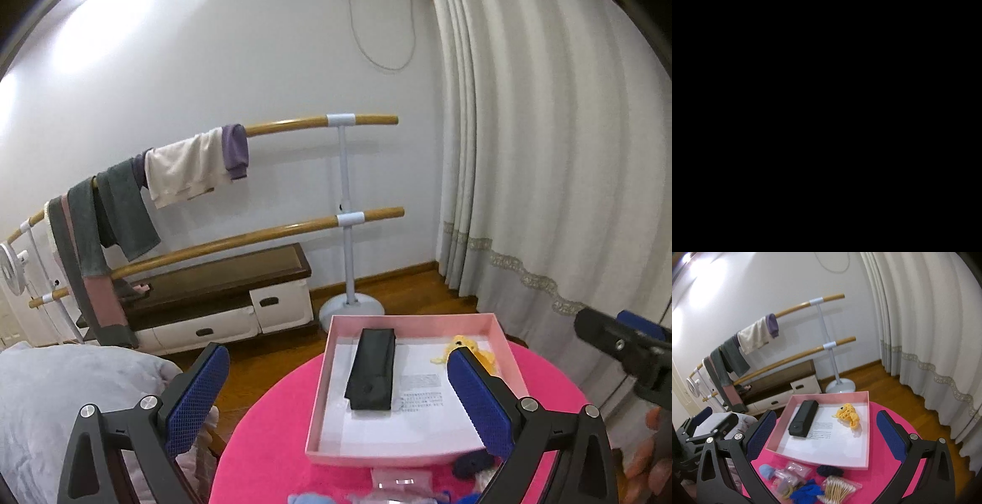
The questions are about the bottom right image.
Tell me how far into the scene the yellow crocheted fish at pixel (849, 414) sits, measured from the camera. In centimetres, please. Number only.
32.9

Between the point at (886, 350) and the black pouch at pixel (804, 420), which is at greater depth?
point at (886, 350)

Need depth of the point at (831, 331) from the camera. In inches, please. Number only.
54.9

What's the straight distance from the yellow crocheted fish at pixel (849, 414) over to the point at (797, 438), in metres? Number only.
0.180

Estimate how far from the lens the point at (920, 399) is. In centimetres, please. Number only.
101.5

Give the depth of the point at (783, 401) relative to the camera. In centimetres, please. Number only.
135.9

